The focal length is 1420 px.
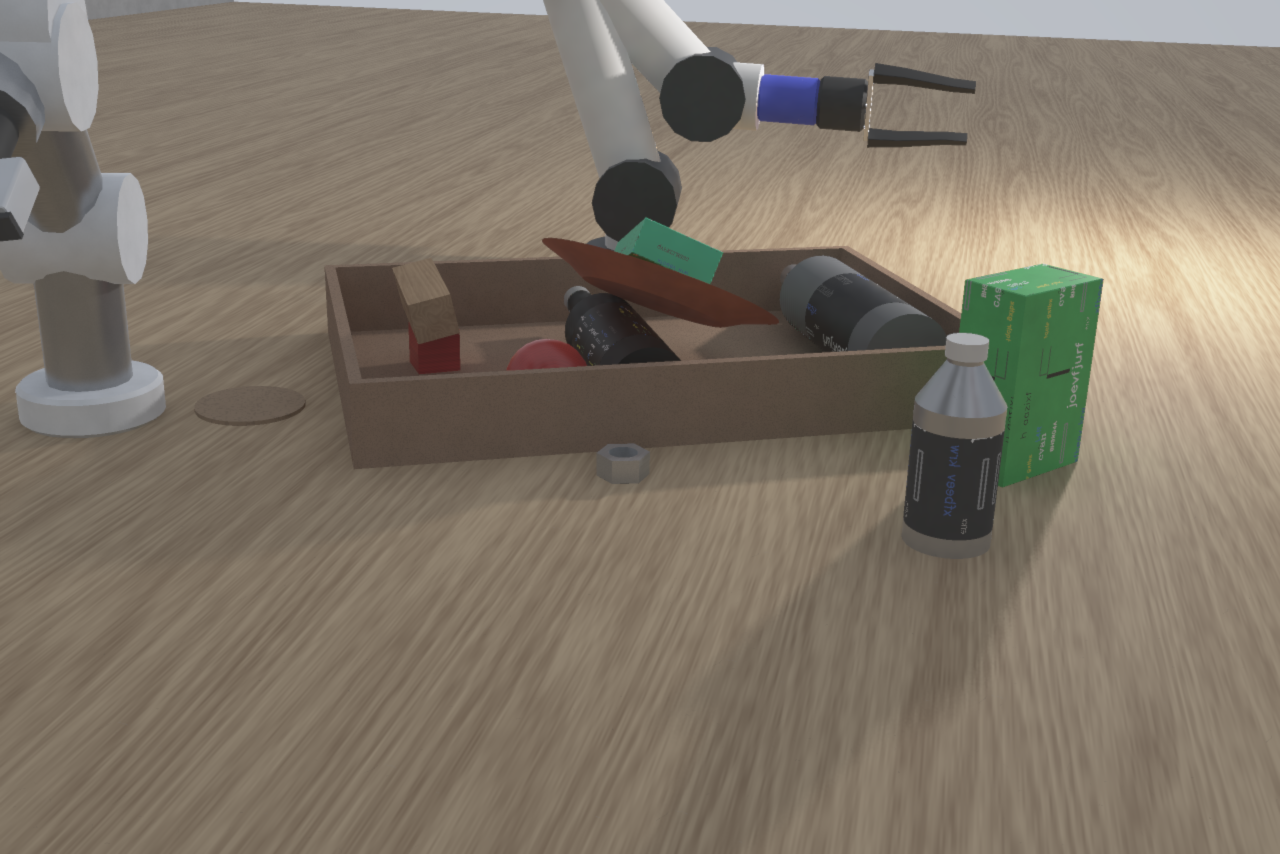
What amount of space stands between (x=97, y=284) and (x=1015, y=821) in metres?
0.876

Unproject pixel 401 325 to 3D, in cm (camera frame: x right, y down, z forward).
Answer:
(-26.0, -11.1, 154.6)

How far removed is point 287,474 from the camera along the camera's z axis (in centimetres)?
116.3

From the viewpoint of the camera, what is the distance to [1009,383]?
1.146 m

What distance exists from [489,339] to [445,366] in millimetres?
118

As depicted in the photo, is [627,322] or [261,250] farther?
[261,250]

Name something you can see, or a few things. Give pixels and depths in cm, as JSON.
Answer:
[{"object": "nut", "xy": [623, 463], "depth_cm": 115.5}, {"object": "cube", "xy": [435, 354], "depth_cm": 140.3}]

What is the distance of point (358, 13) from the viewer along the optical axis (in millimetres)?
5556

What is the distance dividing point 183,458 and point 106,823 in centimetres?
51.0

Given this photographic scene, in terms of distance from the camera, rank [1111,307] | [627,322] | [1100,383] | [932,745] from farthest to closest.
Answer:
[1111,307]
[1100,383]
[627,322]
[932,745]

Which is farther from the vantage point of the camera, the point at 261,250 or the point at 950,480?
the point at 261,250

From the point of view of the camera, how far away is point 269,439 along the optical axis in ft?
4.056

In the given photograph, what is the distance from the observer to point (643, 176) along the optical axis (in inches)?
67.67

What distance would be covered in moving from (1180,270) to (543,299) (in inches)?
35.31

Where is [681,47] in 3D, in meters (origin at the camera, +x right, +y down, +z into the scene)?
(0.050, -0.458, 1.710)

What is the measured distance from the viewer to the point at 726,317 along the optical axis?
1.319 metres

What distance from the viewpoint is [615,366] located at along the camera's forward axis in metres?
1.211

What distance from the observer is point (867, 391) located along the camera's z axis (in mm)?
1275
